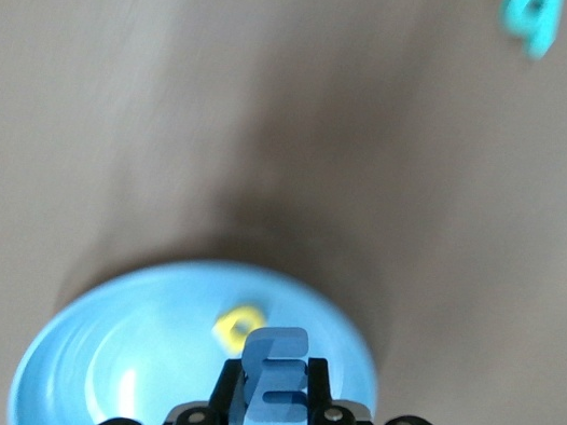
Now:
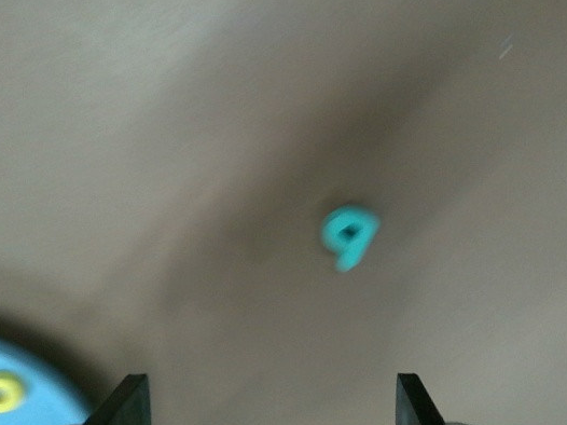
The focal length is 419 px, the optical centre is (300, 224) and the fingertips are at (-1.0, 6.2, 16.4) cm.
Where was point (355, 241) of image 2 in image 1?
[544, 12]
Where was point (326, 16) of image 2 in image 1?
out of view
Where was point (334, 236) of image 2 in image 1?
[519, 17]
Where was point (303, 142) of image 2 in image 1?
out of view
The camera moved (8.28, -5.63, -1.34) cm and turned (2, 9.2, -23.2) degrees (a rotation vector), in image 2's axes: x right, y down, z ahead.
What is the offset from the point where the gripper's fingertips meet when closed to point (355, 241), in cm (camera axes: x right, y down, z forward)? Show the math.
Same point in image 1: (544, 12)
Lens distortion: small
With the camera's turn undone = (544, 12) rotated by (-2, -9.2, 23.2) degrees = (513, 136)
Shift in x = 513 - 355 = 158 px
Pixels from centre = 513 - 300 = 213 px
Depth = (focal length * move right - pixels from centre * move ahead) / shift = (419 * 8.28 - 213 * (-1.34)) / 158 = (3469.32 - (-285.42)) / 158 = 3754.74 / 158 = 23.8 cm
Right of the camera = (x - centre x) * depth / focal length = (355 - 300) * 23.8 / 419 = 3.1 cm
Down from the camera = (y - centre y) * depth / focal length = (241 - 224) * 23.8 / 419 = 1.0 cm
From the fingertips = (right, down, depth) - fingertips = (3.1, 1.0, 23.8) - (-1.0, 6.2, 16.4) = (4.1, -5.2, 7.4) cm
Between the fingers? no
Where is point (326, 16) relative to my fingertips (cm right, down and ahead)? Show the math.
Same point in image 1: out of view, so can't triangulate
Estimated depth ~ 19.2 cm
Right of the camera = (x - centre x) * depth / focal length = (326 - 300) * 19.2 / 419 = 1.2 cm
Down from the camera = (y - centre y) * depth / focal length = (16 - 224) * 19.2 / 419 = -9.5 cm
From the fingertips = (right, down, depth) - fingertips = (1.2, -9.5, 19.2) - (-1.0, 6.2, 16.4) = (2.2, -15.7, 2.8) cm
Between the fingers? no
